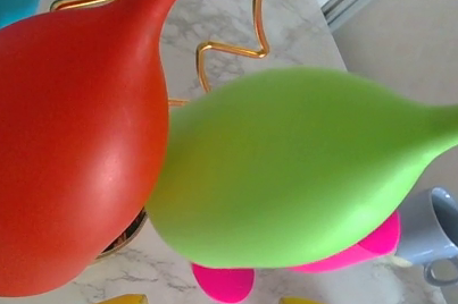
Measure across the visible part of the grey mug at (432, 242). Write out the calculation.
Physical size ≈ 12.9 cm
Edges: (429, 283), (437, 187)
Size in the image = sqrt((437 - 429)^2 + (283 - 187)^2) = 96 px
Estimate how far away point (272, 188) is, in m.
0.143
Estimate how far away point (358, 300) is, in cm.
53.5
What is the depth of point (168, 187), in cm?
17.1
